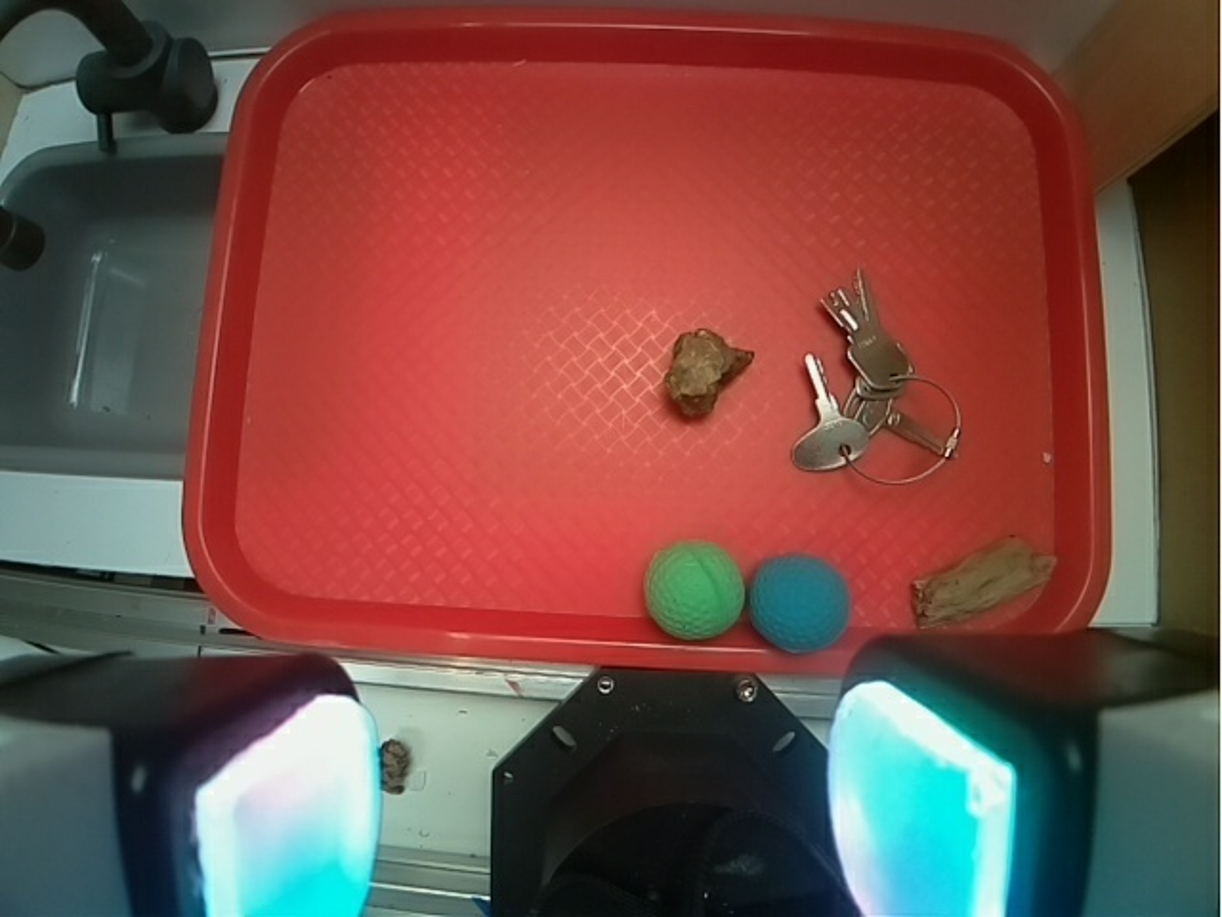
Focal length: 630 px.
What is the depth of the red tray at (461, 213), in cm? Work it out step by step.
Physical size ≈ 42.3 cm
Edge pixels: (204, 317), (1103, 363)
Apparent size = √((1103 - 204)² + (363 - 317)²) = 900 px
Distance = focal length · physical size / apparent size = 630 · 42.3 / 900 = 29.6 cm
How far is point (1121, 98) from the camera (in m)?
0.263
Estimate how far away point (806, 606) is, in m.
0.248
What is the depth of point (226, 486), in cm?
29.4
